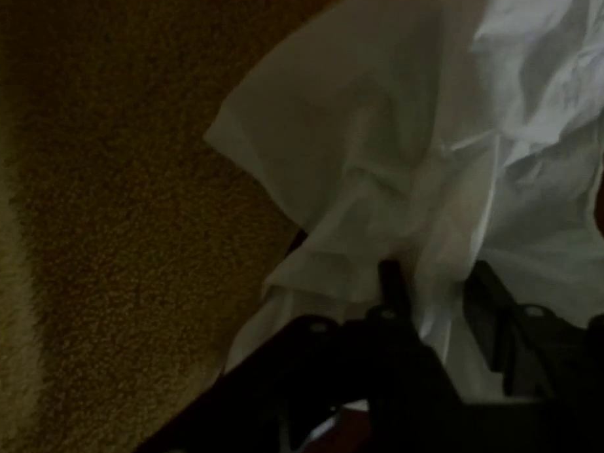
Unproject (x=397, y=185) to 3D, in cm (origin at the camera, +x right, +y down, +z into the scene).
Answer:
(3.3, -1.4, 16.3)

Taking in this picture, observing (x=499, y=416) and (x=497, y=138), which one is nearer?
(x=499, y=416)

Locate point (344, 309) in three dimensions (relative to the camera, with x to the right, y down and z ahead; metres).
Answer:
(0.015, 0.029, 0.166)

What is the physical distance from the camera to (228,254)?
6.63 inches

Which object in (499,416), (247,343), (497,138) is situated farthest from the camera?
(247,343)

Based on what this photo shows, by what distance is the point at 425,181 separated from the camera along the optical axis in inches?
6.19

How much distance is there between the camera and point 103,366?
6.62 inches

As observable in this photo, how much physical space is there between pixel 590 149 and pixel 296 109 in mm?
105

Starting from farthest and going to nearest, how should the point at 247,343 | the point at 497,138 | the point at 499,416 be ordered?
1. the point at 247,343
2. the point at 497,138
3. the point at 499,416

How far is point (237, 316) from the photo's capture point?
0.171 metres

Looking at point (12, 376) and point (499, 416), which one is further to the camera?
point (12, 376)

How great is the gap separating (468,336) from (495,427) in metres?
0.084

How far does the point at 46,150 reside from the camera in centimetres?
16.1

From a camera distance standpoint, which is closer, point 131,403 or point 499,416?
point 499,416

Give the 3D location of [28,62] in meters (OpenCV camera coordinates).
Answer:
(-0.084, -0.051, 0.158)

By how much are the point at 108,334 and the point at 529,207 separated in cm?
15.2

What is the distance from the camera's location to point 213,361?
0.171 m

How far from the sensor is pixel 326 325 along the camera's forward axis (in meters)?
0.121

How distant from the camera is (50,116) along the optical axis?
16.0cm

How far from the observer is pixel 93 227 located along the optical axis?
164mm

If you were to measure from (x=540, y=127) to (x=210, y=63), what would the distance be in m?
0.110

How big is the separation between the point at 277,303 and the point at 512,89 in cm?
10.5

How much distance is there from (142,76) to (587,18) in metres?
0.141
